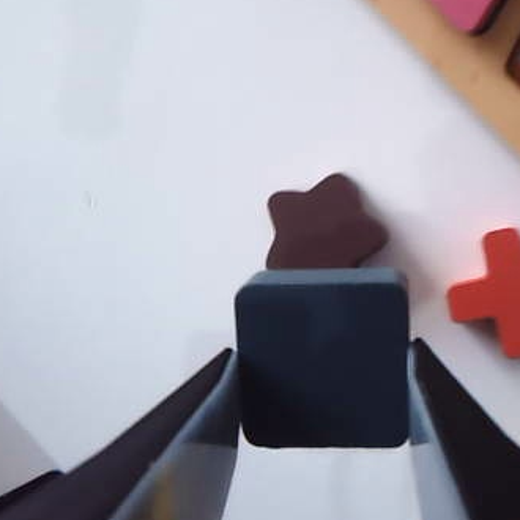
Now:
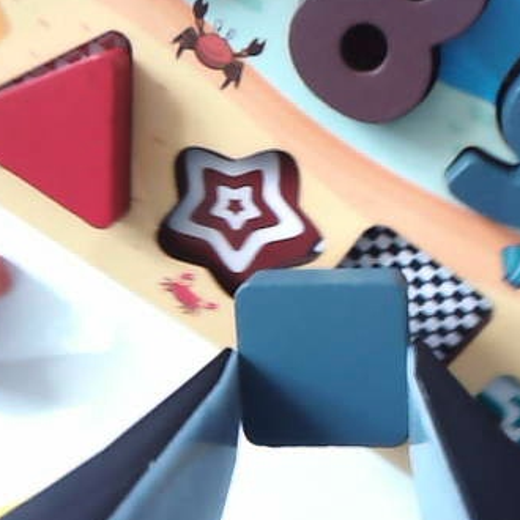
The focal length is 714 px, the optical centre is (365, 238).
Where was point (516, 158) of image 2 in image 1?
out of view
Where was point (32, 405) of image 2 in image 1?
out of view
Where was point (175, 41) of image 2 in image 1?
out of view
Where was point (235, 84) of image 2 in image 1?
out of view
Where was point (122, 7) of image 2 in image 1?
out of view
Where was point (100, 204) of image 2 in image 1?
out of view
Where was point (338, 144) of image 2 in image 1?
out of view
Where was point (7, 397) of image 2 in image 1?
out of view
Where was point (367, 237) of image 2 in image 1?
out of view
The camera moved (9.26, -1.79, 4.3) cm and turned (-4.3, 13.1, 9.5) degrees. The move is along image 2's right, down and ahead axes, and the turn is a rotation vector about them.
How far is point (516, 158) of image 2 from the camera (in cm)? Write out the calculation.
In image 1: out of view, so can't triangulate
Depth by eye ≈ 14.5 cm
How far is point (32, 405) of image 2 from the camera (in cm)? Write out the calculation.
In image 1: out of view, so can't triangulate
Depth by eye ≈ 17.2 cm
